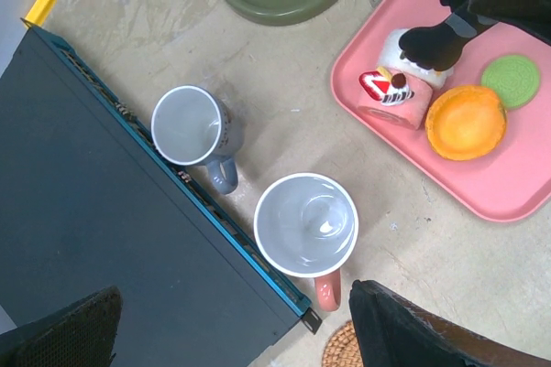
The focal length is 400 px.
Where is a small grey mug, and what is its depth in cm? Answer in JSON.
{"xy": [195, 127], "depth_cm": 35.4}
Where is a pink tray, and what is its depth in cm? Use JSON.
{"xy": [506, 182], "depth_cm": 34.4}
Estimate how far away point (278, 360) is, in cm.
42.7
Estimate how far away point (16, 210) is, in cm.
46.9
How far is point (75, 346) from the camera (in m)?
0.108
